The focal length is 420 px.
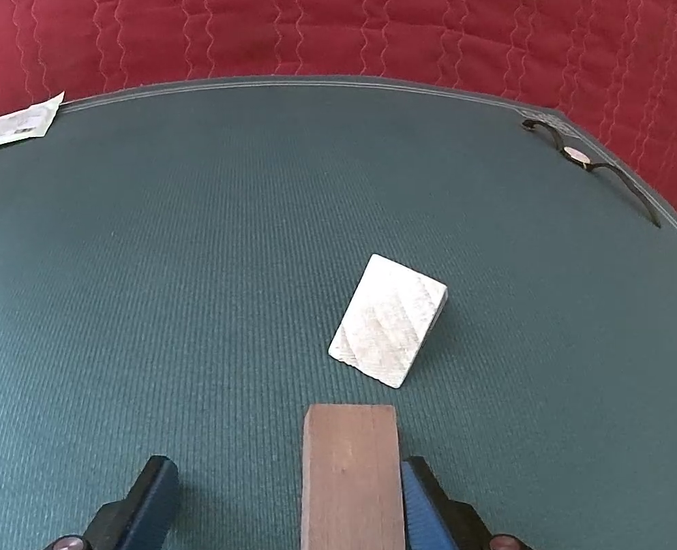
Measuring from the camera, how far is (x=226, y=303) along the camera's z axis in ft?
0.544

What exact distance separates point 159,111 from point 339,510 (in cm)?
35.1

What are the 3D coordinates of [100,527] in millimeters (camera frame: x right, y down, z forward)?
(-48, 50, 64)

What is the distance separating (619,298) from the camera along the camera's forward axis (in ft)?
0.683

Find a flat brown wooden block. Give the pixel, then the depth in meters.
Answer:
[351, 505], 0.097 meters

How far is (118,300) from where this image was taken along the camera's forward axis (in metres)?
0.161

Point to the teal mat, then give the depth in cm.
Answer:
[84,317], 15.2 cm

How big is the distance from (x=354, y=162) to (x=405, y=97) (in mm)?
185

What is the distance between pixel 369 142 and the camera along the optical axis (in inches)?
11.93

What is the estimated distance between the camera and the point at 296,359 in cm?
14.9

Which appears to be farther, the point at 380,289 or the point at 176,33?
the point at 176,33

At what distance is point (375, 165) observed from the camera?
27.3 cm

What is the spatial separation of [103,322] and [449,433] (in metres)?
0.140

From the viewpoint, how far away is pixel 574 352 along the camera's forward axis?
0.557ft

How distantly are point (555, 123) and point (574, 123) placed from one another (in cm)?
5.6

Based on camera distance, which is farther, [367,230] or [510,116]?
[510,116]

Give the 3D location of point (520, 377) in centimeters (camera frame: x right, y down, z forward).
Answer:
(7.4, 3.8, 15.5)

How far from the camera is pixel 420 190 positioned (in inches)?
10.05

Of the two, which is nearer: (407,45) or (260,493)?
(260,493)
